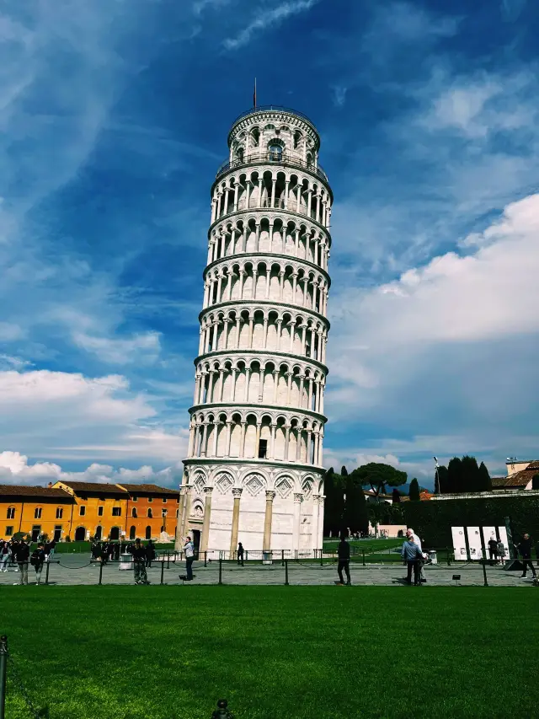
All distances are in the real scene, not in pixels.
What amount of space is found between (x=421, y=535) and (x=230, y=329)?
2490 centimetres

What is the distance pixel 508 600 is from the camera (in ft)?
49.5

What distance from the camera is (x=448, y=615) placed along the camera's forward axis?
12.2 m

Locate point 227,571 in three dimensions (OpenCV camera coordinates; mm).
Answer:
(-2484, 12594, 31906)

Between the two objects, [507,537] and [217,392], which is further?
[217,392]

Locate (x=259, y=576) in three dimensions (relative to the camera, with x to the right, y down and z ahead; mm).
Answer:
(-494, 11075, 27297)

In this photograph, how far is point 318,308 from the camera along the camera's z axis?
2111 inches

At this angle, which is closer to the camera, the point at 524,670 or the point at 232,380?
the point at 524,670

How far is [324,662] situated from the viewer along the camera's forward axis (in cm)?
840

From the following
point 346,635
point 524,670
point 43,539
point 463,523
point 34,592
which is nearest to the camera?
point 524,670

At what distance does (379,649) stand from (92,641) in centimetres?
512

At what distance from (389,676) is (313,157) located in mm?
58295

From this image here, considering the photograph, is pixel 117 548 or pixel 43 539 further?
pixel 117 548

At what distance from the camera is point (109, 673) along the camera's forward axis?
7984 millimetres

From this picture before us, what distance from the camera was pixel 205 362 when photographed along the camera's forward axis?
1989 inches

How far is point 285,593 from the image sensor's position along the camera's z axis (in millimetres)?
17234

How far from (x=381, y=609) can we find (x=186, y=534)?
1460 inches

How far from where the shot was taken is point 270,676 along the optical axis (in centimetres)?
768

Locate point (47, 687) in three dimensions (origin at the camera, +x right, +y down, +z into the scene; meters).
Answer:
(-3.04, 4.49, 7.35)

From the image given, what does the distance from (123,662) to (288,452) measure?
128 ft

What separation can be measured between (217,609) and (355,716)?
7.75m

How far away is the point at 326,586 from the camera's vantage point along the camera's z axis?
20297 millimetres

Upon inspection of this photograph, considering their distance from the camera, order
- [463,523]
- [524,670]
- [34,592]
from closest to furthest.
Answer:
[524,670] < [34,592] < [463,523]
